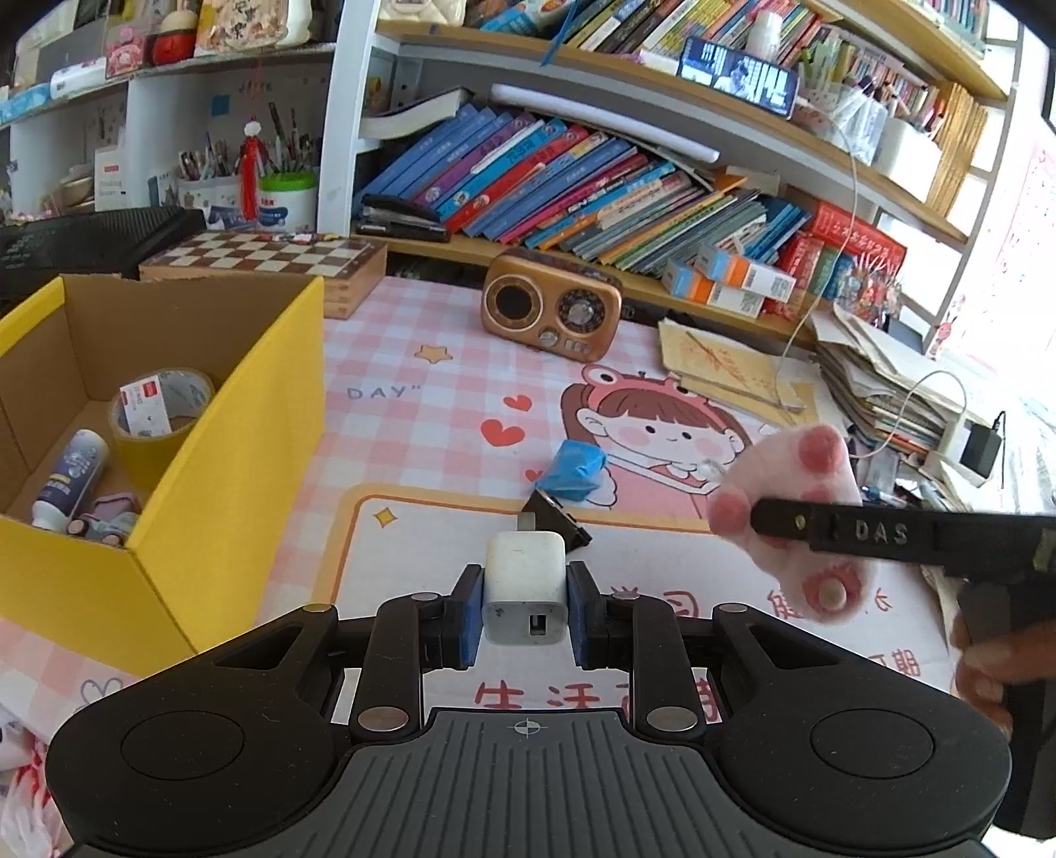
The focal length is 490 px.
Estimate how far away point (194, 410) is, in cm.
28.6
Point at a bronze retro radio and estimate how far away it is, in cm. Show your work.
Pixel: (552, 311)
Endpoints: (483, 286), (616, 331)
Size in the image = sqrt((616 - 483)^2 + (331 - 286)^2) = 140 px
True size ≈ 13.7 cm
Distance from the camera = focal length * true size / size in the image = 490 * 13.7 / 140 = 48.0 cm
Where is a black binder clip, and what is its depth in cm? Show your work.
Pixel: (552, 515)
Endpoints: (529, 497), (579, 547)
Size in the image = sqrt((579 - 529)^2 + (547 - 497)^2) = 71 px
True size ≈ 4.3 cm
Distance from the camera = focal length * true size / size in the image = 490 * 4.3 / 71 = 29.7 cm
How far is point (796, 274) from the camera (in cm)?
63.9
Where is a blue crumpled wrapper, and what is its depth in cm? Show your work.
Pixel: (578, 466)
Endpoints: (553, 458), (598, 487)
Size in the image = sqrt((598 - 553)^2 + (487 - 458)^2) = 54 px
True size ≈ 3.6 cm
Distance from the camera = focal length * true size / size in the image = 490 * 3.6 / 54 = 32.7 cm
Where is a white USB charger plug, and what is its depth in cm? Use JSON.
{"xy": [527, 588], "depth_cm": 13.0}
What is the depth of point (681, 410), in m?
0.462
